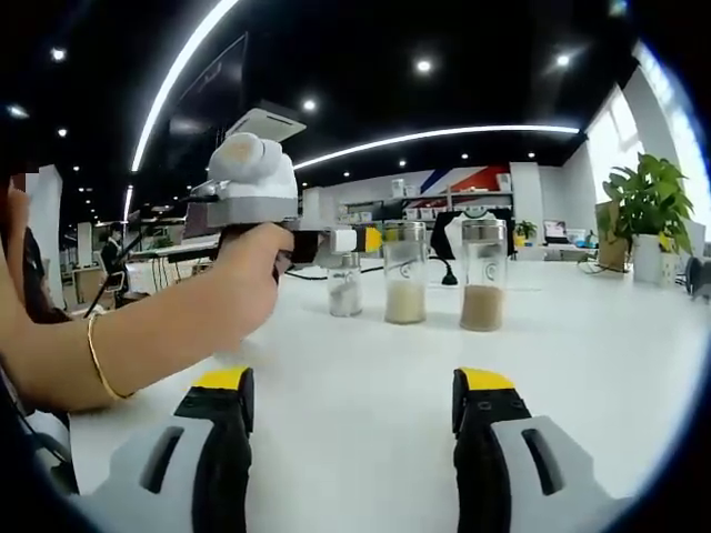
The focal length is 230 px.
**is point (303,389) nearer to camera compared to point (373,183)**
Yes.

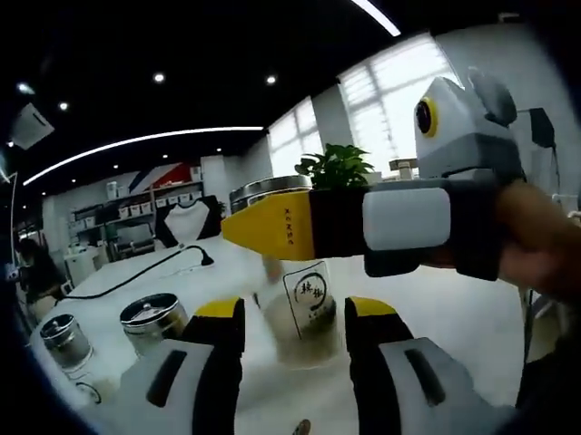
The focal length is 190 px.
**is point (146,206) nearer to camera compared to point (291,300)**
No.

